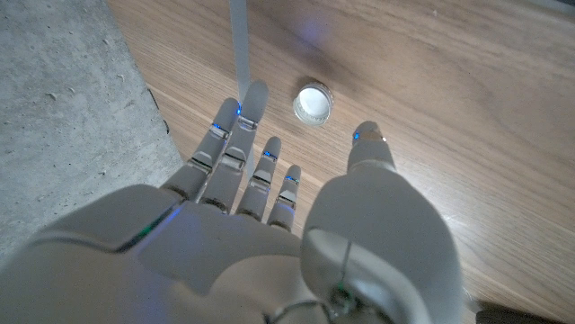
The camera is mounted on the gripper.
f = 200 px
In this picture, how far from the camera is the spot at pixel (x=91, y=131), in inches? I'd estimate 12.6 inches.
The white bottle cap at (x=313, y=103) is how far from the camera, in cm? 19.6 centimeters from the camera.
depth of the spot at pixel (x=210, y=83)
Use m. Roughly 0.263 meters.
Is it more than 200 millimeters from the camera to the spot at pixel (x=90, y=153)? yep
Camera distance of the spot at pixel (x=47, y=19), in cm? Approximately 23.0 centimeters.
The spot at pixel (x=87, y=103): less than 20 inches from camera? yep
